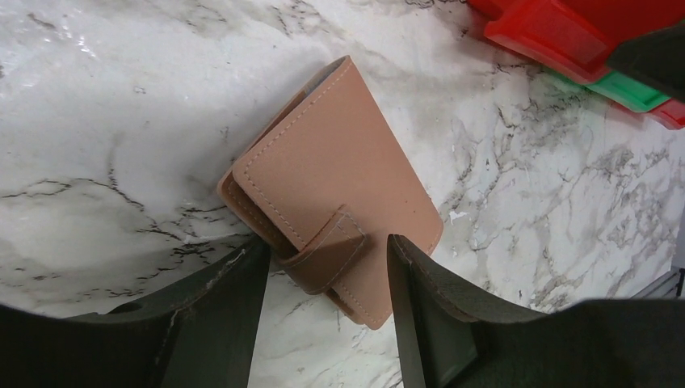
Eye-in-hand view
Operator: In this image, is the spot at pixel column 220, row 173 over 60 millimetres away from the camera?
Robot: Yep.
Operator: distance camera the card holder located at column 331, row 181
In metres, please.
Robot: About 0.137 metres.
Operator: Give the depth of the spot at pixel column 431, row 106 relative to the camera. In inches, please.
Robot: About 7.8 inches.
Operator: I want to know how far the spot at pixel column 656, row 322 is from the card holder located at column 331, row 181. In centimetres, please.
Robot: About 11.2 centimetres.
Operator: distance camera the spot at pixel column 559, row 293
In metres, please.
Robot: About 0.350 metres.
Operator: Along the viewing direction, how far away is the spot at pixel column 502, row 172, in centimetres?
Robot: About 25.1 centimetres.
